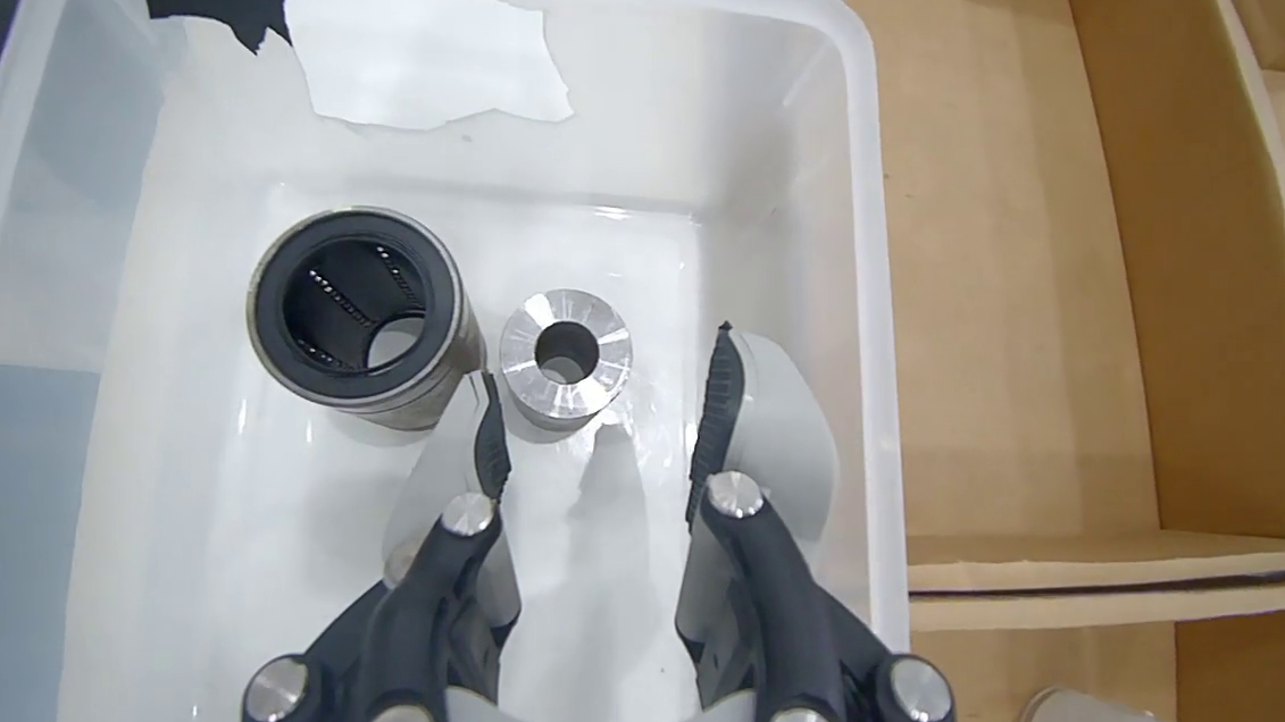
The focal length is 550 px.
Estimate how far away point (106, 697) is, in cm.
16.7
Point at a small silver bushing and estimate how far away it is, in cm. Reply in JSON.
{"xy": [565, 360], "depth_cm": 17.7}
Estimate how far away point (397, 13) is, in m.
0.148
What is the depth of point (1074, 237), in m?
0.249
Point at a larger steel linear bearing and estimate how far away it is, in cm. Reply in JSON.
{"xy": [355, 325], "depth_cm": 17.9}
